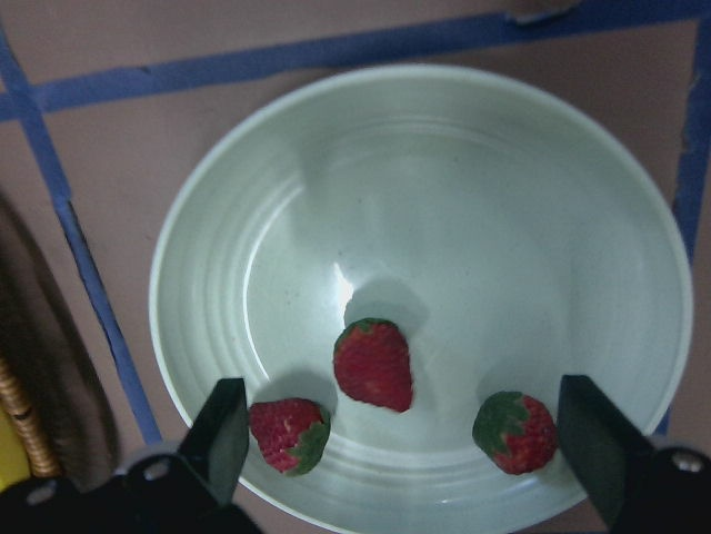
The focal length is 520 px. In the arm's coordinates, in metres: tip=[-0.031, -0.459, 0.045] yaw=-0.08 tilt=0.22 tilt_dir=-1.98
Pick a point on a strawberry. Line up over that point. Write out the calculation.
Strawberry: pixel (371, 350)
Spot straight below the gripper: (405, 310)
Offset right in the picture: about -0.012 m
Offset up in the picture: about -0.010 m
Picture right, in the arm's axes = (cos(yaw), sin(yaw)) = (cos(-0.08), sin(-0.08)) = (0.997, -0.080)
Picture up, in the arm's axes = (-sin(yaw), cos(yaw)) = (0.080, 0.997)
Move = offset right * picture right + offset up * picture up = -0.012 * (0.997, -0.080) + (-0.010) * (0.080, 0.997) = (-0.013, -0.009) m
Target = tip + move = (-0.031, -0.459) + (-0.013, -0.009) = (-0.044, -0.468) m
Distance to move = sqrt((-0.013)^2 + (-0.009)^2) = 0.016 m
Lined up already (within 0.02 m)? 0.016 < 0.02, so yes
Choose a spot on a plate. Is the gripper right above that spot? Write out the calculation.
Plate: pixel (442, 200)
Spot straight below the gripper: (405, 310)
Offset right in the picture: about 0.013 m
Offset up in the picture: about 0.046 m
Picture right, in the arm's axes = (cos(yaw), sin(yaw)) = (cos(-0.08), sin(-0.08)) = (0.997, -0.080)
Picture up, in the arm's axes = (-sin(yaw), cos(yaw)) = (0.080, 0.997)
Move = offset right * picture right + offset up * picture up = 0.013 * (0.997, -0.080) + 0.046 * (0.080, 0.997) = (0.017, 0.045) m
Target = tip + move = (-0.031, -0.459) + (0.017, 0.045) = (-0.014, -0.414) m
Distance to move = sqrt(0.017^2 + 0.045^2) = 0.048 m
Lined up (within 0.02 m)? 0.048 >= 0.02, so no
